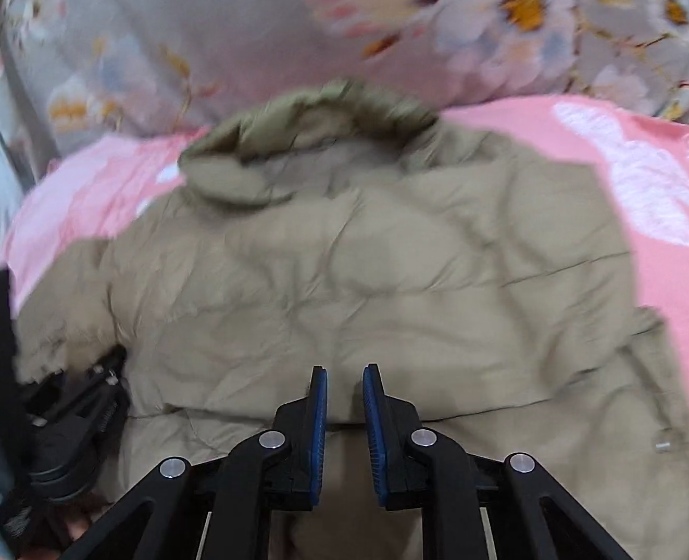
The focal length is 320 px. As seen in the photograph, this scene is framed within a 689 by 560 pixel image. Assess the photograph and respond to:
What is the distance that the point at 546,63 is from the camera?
313 millimetres

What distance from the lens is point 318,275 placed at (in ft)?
0.588

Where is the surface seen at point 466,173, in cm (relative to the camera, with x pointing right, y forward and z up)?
(8.2, 19.9, 7.2)

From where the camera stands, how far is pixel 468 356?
0.142m

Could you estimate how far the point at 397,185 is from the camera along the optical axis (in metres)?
0.212

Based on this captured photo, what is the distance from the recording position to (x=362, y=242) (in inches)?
7.22

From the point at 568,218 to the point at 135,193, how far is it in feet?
1.652

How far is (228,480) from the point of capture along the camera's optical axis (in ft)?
0.191

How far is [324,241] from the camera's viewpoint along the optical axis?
19.0 cm

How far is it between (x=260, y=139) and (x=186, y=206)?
100 millimetres

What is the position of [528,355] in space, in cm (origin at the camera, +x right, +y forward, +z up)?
(8.8, 13.3, -3.5)

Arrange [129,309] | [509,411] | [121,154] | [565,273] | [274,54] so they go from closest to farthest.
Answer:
[509,411], [565,273], [129,309], [274,54], [121,154]

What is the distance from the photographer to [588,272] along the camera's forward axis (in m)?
0.151

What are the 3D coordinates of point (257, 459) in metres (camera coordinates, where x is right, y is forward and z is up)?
(-0.021, 0.066, -0.042)

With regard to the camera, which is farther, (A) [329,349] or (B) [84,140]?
(B) [84,140]

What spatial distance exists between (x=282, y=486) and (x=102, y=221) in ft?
1.514

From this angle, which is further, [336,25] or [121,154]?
[121,154]

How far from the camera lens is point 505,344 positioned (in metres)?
0.141

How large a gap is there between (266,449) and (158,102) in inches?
22.29

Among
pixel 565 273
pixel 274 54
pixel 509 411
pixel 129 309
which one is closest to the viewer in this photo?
pixel 509 411

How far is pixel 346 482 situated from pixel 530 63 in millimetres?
505

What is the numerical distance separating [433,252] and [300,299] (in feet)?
0.259
